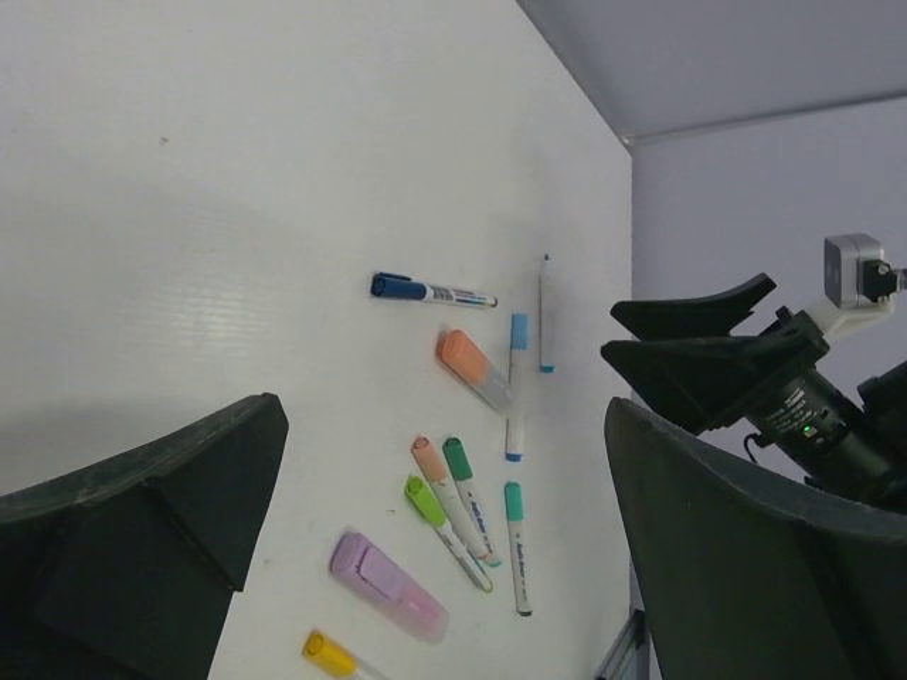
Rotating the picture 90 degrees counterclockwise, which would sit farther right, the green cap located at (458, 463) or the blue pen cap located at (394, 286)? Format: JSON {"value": "the green cap"}
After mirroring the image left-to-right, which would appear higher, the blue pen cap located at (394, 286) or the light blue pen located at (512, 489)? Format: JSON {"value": "the blue pen cap"}
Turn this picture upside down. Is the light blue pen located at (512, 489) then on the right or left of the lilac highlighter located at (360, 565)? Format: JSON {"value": "left"}
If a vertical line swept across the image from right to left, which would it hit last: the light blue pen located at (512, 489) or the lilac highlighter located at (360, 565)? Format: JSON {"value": "the lilac highlighter"}
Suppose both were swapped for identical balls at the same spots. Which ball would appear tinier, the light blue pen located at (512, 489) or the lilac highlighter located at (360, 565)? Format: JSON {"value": "the light blue pen"}
